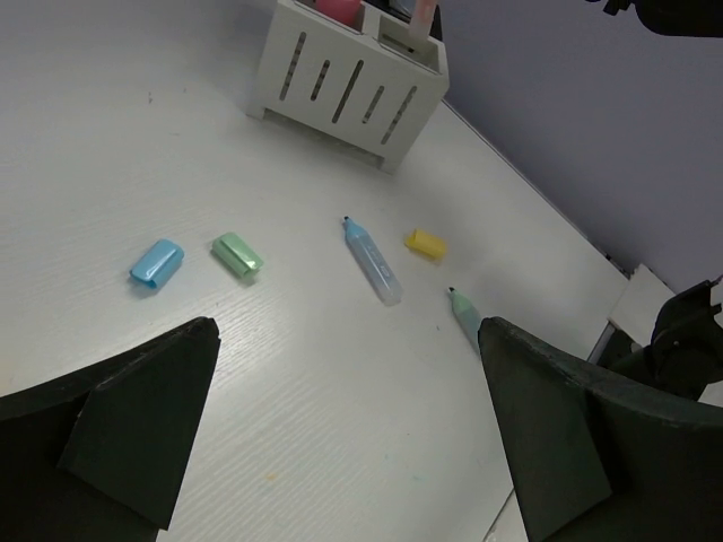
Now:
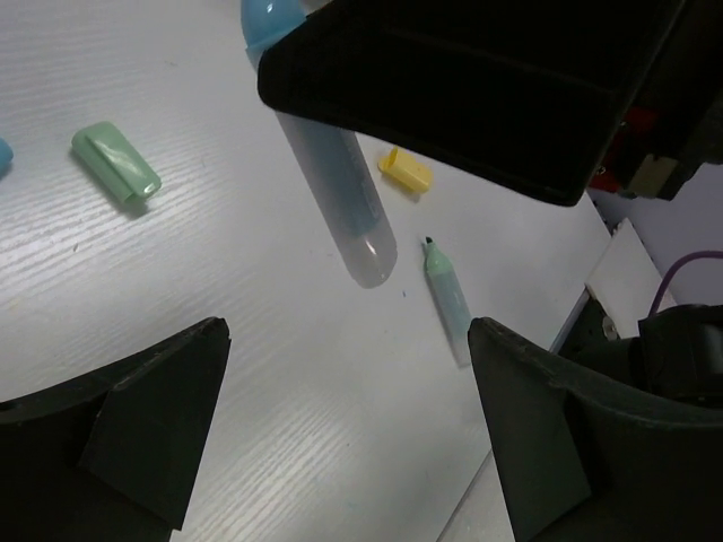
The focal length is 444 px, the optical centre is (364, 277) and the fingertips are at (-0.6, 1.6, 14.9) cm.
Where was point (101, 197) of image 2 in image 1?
[229, 275]
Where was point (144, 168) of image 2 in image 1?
[253, 256]
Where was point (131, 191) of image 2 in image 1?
[247, 268]
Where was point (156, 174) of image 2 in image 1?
[260, 257]
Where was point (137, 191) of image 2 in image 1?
[250, 267]
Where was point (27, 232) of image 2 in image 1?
[191, 296]
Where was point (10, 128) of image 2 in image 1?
[181, 242]
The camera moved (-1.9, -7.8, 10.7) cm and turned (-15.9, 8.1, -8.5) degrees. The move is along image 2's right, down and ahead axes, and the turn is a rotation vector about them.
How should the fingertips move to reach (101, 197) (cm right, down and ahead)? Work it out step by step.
In image 1: (229, 275)
Lens distortion: small
Corrected for the turn = (229, 275) rotated by (15.9, -8.1, 8.5) degrees = (160, 117)
Shift in y = 117 − 197 = -80 px
Pixels from centre = 117 − 277 = -160 px
Depth = (focal length × move down − pixels from centre × move ahead) ÷ shift = (444 × (-7.8) − (-160) × 10.7) ÷ (-80) = (-3463.2 − (-1712)) ÷ (-80) = -1751.2 ÷ (-80) = 21.9 cm
Right of the camera ≈ -13.2 cm
Down from the camera ≈ -4.0 cm
Offset = (right, down, depth) − fingertips = (-13.2, -4.0, 21.9) − (-0.6, 1.6, 14.9) = (-12.6, -5.6, 7.0) cm
Would the fingertips close on that exact spot? no
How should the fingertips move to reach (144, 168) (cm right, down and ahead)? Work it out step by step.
In image 1: (253, 256)
Lens distortion: small
Corrected for the turn = (253, 256) rotated by (15.9, -8.1, 8.5) degrees = (189, 100)
Shift in y = 100 − 168 = -68 px
Pixels from centre = 100 − 277 = -177 px
Depth = (focal length × move down − pixels from centre × move ahead) ÷ shift = (444 × (-7.8) − (-177) × 10.7) ÷ (-68) = (-3463.2 − (-1893.9)) ÷ (-68) = -1569.3 ÷ (-68) = 23.1 cm
Right of the camera ≈ -11.6 cm
Down from the camera ≈ -5.7 cm
Offset = (right, down, depth) − fingertips = (-11.6, -5.7, 23.1) − (-0.6, 1.6, 14.9) = (-11.0, -7.3, 8.2) cm
Would the fingertips close on that exact spot? no
